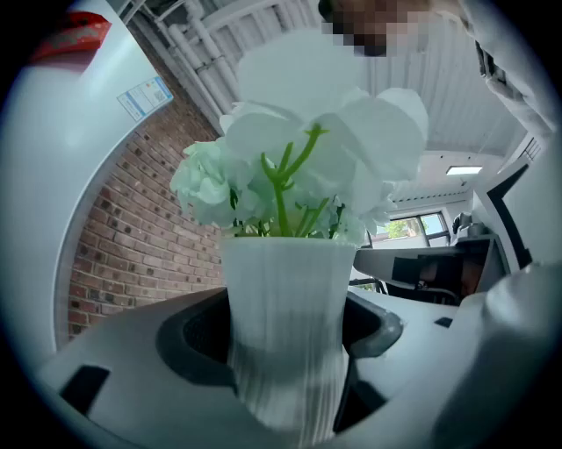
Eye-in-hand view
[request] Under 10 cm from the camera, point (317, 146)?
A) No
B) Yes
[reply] B
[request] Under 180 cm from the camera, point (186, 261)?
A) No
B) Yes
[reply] B
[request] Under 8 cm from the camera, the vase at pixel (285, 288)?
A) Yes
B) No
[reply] A
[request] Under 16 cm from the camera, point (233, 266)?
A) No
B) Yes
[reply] B
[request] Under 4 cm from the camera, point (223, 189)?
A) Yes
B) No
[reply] B
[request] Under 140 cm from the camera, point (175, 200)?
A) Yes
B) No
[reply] A
